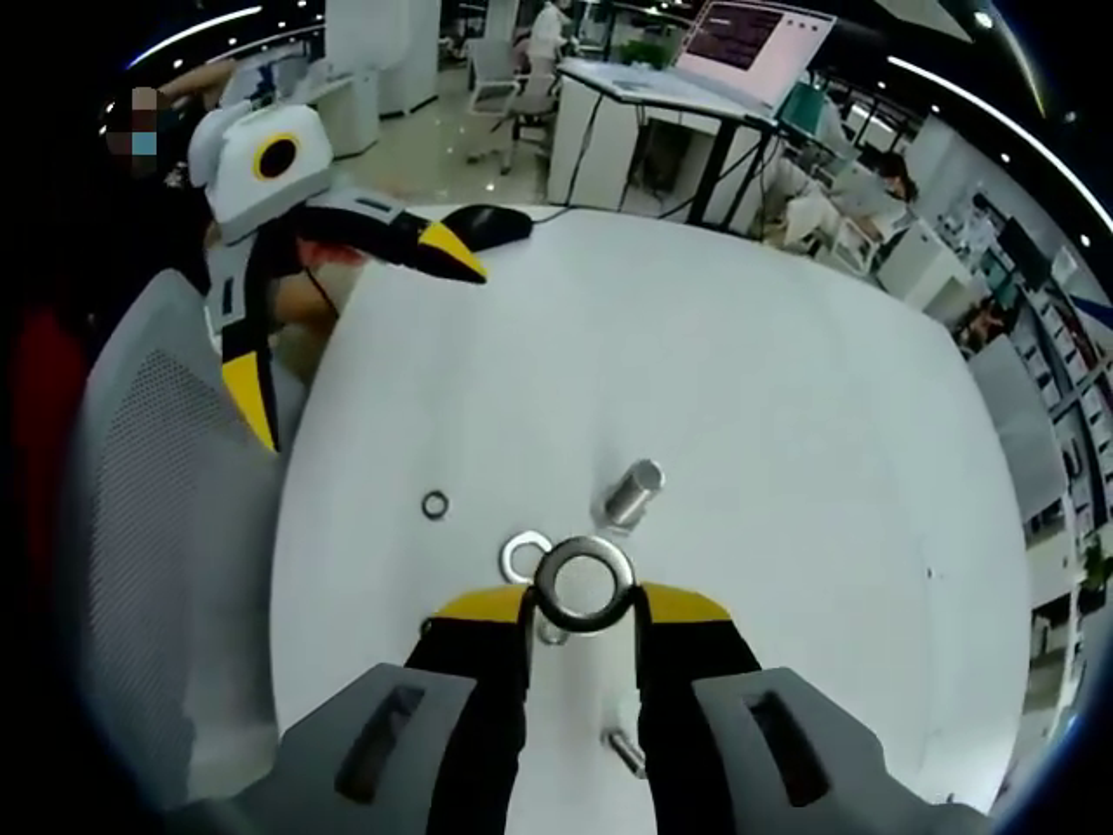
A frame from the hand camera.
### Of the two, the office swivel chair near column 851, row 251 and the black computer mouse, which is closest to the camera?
The nearer one is the black computer mouse.

